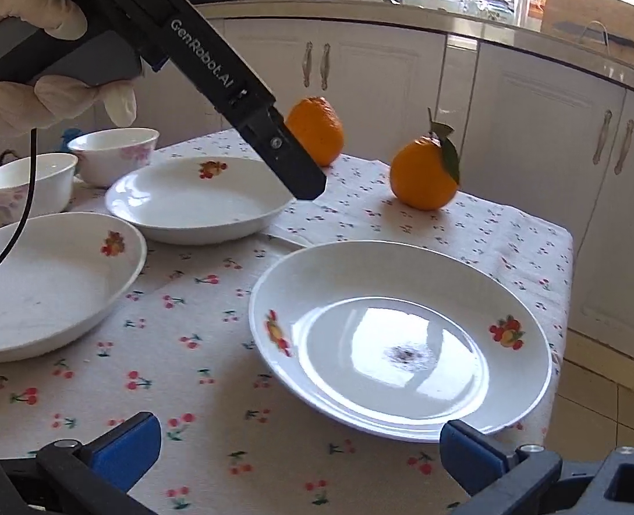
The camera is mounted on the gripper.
Distance to point column 526, row 145 exceeds distance to point column 383, row 229 by how much? Answer in a sentence. Answer: The extra depth of point column 526, row 145 over point column 383, row 229 is 55.7 centimetres.
checking depth order, point column 75, row 25 or point column 376, row 383 nearer the camera? Answer in a sentence. Answer: From the camera's viewpoint, the closer of point column 75, row 25 and point column 376, row 383 is point column 75, row 25.
What distance separates point column 407, row 337 from the camera? Answer in a sentence. Answer: The z-distance from the camera to point column 407, row 337 is 27.2 centimetres.
